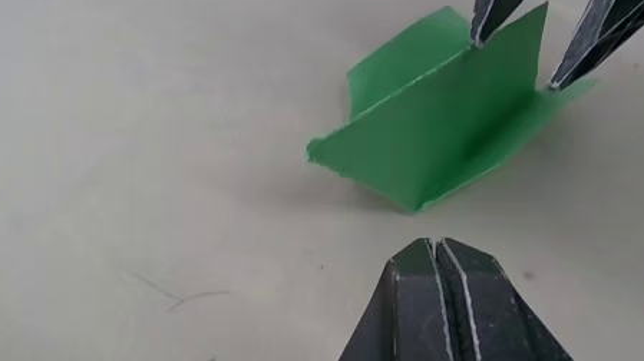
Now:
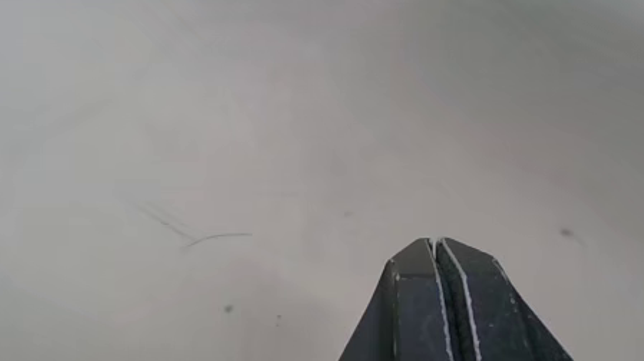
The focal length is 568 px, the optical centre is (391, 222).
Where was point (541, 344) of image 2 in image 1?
on the gripper
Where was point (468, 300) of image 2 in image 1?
on the gripper
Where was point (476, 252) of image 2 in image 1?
on the gripper
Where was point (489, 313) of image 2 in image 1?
on the gripper
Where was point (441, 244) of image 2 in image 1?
on the gripper
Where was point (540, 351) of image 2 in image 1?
on the gripper
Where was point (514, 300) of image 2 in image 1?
on the gripper
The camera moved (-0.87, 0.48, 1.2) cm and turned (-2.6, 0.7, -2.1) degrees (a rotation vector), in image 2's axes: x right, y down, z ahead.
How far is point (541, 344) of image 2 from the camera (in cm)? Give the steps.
Same point in image 1: it moves with the camera, so can't triangulate
Depth by eye ≈ 6.8 cm
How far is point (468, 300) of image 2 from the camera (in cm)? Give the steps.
Same point in image 1: it moves with the camera, so can't triangulate
Depth by eye ≈ 7.1 cm
